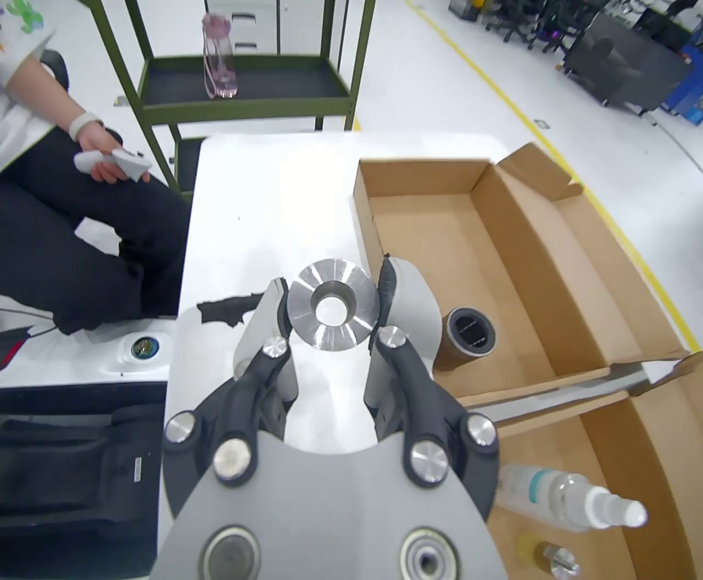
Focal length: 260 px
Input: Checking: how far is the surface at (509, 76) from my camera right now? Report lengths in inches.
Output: Approximately 85.5 inches.
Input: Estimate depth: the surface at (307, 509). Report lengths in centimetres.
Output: Approximately 5.0 centimetres.
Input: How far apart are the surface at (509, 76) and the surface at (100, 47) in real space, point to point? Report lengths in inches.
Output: Approximately 127.8 inches.
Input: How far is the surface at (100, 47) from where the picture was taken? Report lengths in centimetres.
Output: Approximately 163.6 centimetres.
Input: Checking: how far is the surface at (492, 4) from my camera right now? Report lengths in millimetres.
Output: Approximately 2769 millimetres.
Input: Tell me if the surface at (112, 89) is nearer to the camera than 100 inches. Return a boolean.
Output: True
